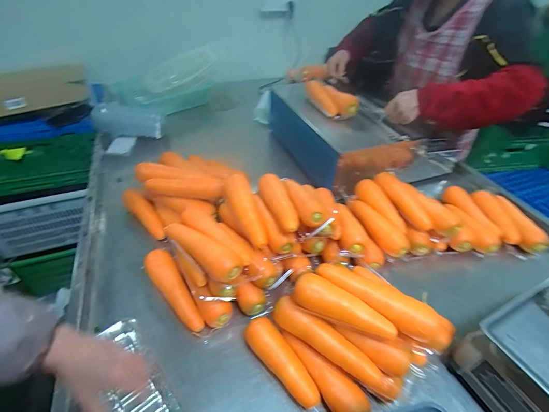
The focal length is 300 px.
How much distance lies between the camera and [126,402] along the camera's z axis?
17.15 inches

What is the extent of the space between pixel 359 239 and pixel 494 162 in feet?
6.319

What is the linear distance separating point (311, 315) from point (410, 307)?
5.94 inches

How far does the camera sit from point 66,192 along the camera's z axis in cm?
113.9

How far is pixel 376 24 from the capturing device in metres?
1.107

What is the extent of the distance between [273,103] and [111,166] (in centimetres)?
60.6

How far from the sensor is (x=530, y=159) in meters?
1.993

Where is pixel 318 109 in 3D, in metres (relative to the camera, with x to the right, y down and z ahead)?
(0.148, -0.321, 0.986)

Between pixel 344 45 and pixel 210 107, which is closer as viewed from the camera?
pixel 344 45

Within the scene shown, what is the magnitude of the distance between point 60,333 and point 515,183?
2.537 meters

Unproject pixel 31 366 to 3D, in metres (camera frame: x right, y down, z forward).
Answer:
(-0.271, 0.180, 0.330)

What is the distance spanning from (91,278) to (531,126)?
2281 millimetres

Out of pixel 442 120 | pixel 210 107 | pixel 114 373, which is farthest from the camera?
pixel 210 107

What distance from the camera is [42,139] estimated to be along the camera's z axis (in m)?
1.048

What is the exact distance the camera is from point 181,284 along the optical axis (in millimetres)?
572

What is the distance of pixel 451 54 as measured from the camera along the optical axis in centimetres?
82.9

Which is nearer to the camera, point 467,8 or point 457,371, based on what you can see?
point 457,371

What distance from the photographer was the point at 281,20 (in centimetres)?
134.3

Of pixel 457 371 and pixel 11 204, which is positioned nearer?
pixel 457 371

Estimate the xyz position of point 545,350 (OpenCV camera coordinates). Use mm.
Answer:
(399, 213, 434)

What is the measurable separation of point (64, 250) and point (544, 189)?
2.792 m

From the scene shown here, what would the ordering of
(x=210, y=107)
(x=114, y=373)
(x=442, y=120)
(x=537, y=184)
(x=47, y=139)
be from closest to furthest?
(x=114, y=373)
(x=442, y=120)
(x=47, y=139)
(x=210, y=107)
(x=537, y=184)

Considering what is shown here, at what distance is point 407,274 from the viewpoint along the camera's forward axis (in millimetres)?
742
